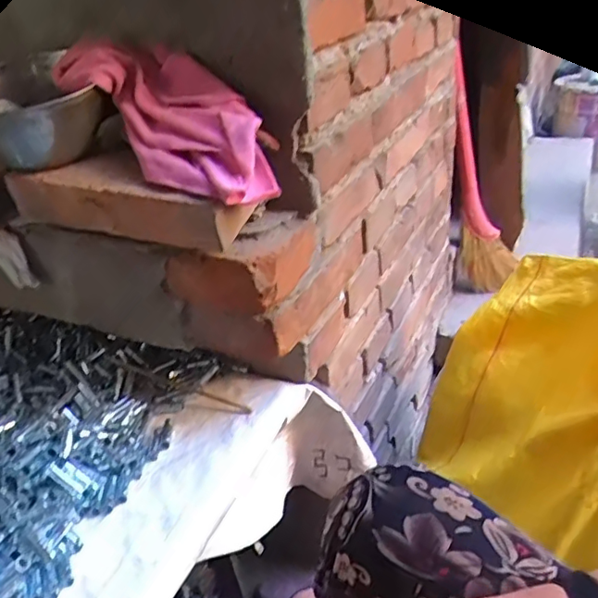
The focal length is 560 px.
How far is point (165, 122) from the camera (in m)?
0.51
